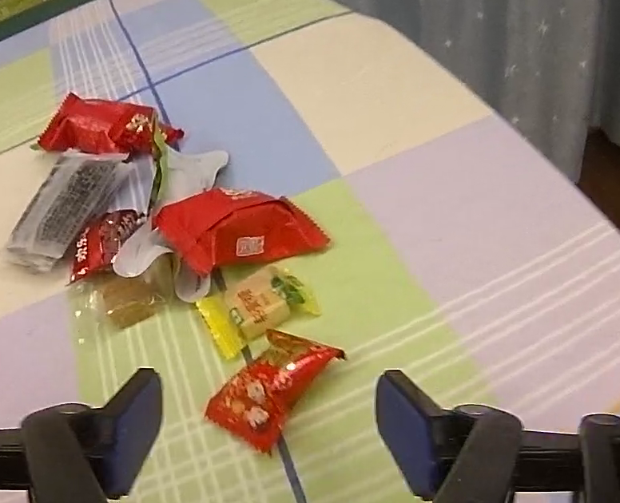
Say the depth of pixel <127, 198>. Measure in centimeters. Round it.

33 centimeters

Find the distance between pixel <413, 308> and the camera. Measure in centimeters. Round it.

24 centimeters

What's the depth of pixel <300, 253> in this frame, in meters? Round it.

0.27 meters

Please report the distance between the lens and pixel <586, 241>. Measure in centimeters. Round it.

25 centimeters

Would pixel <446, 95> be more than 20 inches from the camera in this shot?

no

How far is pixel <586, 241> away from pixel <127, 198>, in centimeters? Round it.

24 centimeters

